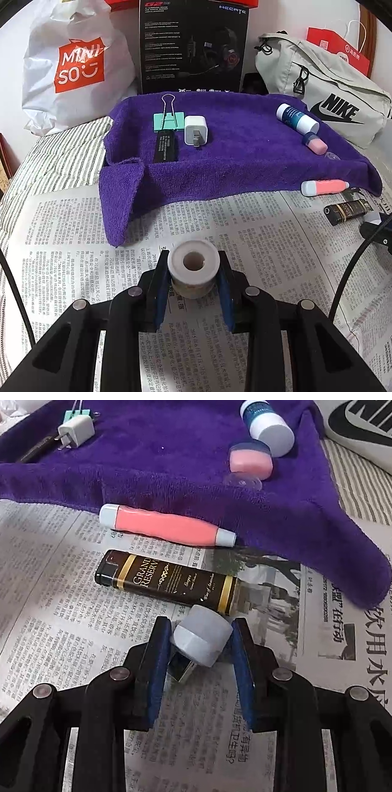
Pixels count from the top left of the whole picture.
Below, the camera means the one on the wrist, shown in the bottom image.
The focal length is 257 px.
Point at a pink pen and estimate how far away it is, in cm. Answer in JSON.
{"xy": [166, 526], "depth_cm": 15.1}
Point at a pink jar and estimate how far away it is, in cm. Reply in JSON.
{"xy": [250, 462], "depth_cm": 18.2}
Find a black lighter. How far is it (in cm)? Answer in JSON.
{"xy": [169, 581], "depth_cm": 13.3}
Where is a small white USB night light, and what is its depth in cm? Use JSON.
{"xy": [200, 636], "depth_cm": 10.5}
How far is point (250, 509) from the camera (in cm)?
13.7
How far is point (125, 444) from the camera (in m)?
0.23
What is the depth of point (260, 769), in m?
0.08
